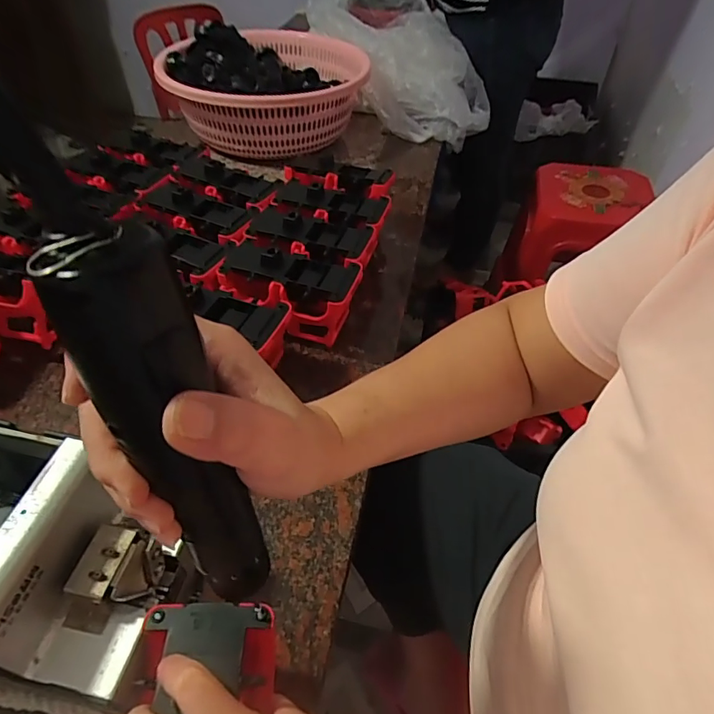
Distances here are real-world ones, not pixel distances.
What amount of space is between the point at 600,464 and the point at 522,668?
16.4cm

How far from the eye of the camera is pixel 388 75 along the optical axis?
948 mm

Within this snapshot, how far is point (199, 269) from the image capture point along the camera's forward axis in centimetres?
53.8

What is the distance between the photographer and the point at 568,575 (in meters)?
0.223

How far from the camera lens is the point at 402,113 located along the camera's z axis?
3.221 feet

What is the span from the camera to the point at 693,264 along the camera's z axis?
0.197 meters

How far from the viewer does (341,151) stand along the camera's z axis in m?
0.940

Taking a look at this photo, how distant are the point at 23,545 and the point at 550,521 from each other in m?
0.290

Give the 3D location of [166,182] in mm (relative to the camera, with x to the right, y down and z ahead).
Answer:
(-264, -242, 663)

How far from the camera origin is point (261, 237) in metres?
0.586

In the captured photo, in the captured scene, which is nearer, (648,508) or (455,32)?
(648,508)

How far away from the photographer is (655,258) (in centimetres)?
24.1

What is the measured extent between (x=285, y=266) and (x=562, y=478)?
1.275 ft

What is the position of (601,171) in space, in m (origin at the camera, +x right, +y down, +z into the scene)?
(0.650, -0.493, 1.269)

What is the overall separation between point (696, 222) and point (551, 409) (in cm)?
17.6

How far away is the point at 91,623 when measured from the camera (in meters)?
0.297

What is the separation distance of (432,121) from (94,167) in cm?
64.5

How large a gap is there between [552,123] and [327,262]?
1629mm

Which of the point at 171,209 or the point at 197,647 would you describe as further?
the point at 171,209

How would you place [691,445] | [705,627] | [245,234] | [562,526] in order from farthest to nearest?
[245,234] > [562,526] > [691,445] > [705,627]

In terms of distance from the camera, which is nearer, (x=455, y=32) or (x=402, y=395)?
(x=402, y=395)

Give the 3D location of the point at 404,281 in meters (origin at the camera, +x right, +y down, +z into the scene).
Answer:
(0.069, -0.110, 0.694)

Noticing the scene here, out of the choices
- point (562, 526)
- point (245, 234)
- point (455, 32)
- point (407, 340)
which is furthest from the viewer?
point (407, 340)
